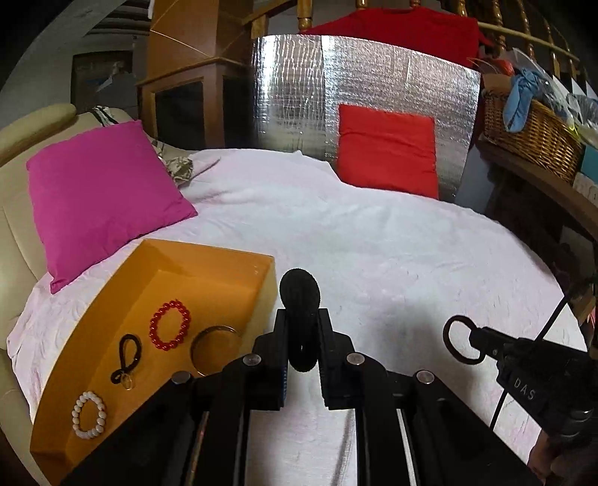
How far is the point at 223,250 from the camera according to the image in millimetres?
255

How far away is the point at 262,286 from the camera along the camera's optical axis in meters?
0.214

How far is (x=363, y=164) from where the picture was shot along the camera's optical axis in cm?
74.1

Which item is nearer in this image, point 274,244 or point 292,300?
point 292,300

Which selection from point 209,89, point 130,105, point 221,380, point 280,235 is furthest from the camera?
point 130,105

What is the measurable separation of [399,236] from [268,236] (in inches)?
9.93

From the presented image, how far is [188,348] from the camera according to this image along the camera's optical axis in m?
0.217

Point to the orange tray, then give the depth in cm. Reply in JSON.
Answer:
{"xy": [209, 290], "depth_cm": 28.5}

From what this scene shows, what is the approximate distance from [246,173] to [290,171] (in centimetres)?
12.0

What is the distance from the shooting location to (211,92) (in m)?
0.665

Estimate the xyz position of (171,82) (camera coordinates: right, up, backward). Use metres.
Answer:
(-0.524, 0.719, -0.630)

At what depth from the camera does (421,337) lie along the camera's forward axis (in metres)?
0.238

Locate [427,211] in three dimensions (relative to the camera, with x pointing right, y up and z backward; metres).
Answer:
(0.345, 0.120, -0.536)

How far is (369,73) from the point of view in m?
0.685

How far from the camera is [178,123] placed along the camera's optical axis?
30.04 inches

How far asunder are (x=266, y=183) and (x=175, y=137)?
61.1 centimetres

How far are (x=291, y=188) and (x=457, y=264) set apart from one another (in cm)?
42.8

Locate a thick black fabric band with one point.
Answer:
(299,292)

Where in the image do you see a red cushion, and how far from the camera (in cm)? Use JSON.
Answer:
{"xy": [386, 150], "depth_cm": 73.4}

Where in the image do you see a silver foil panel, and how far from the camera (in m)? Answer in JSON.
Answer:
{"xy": [292, 94], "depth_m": 0.810}

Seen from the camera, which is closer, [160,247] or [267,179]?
[160,247]

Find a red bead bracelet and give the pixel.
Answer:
(170, 325)

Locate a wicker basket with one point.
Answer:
(530,138)
